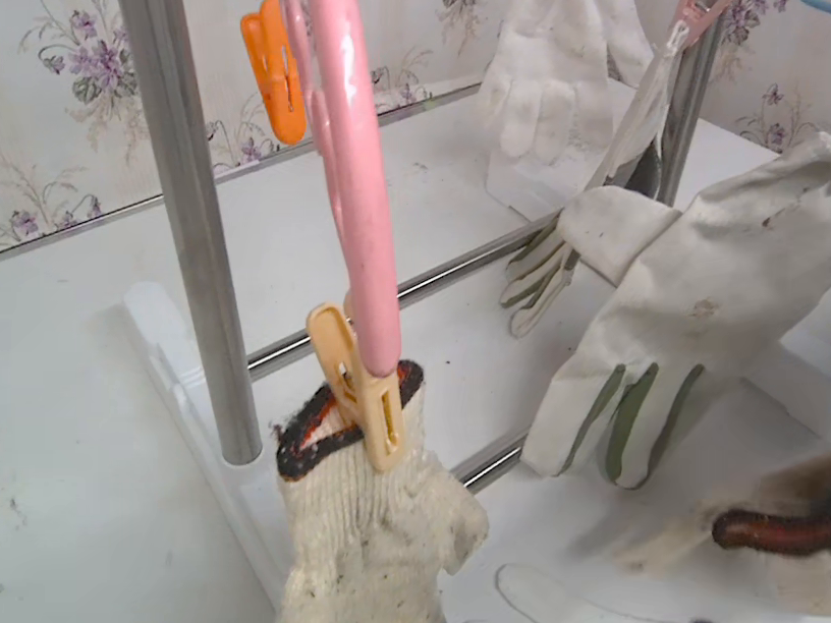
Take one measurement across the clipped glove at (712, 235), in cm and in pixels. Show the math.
True size ≈ 19.9 cm
Edge pixels: (537, 413), (808, 139)
Size in the image = √((808 - 537)² + (413 - 139)²) = 385 px
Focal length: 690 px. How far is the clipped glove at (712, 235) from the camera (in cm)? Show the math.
Depth = focal length · true size / size in the image = 690 · 19.9 / 385 = 35.7 cm
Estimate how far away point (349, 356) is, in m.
0.200
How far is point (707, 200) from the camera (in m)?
0.357
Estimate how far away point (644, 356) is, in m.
0.416
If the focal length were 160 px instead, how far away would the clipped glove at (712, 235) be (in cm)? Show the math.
Depth = focal length · true size / size in the image = 160 · 19.9 / 385 = 8.3 cm
